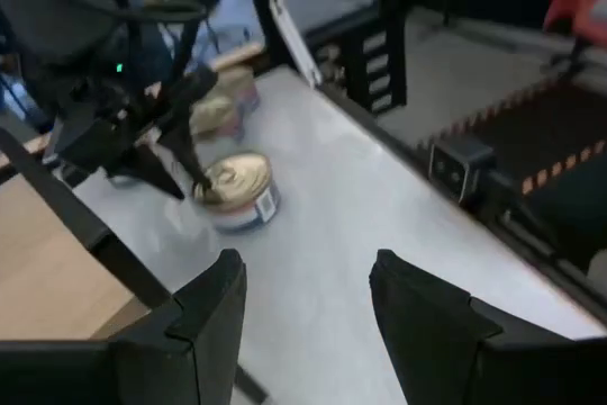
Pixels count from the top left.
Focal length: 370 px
Taken left-right from the claw, the gold-topped tin at pixel (237, 187) is located 4.7 centimeters to the left.
The depth of the gold-topped tin at pixel (237, 187) is 37.1 centimeters.
